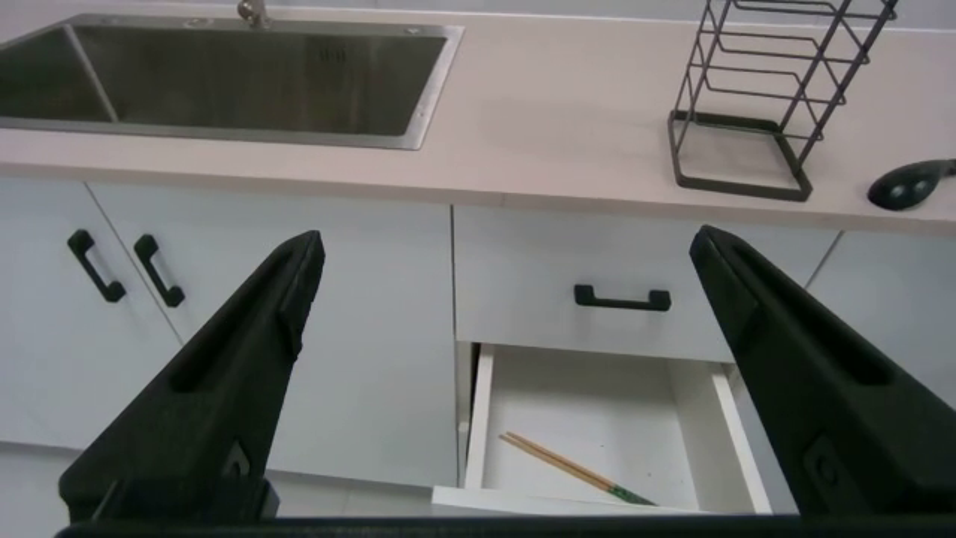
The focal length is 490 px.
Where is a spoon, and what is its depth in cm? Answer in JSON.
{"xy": [911, 184], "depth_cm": 43.1}
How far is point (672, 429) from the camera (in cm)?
71.8
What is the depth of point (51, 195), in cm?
52.0
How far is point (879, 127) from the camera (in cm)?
57.0
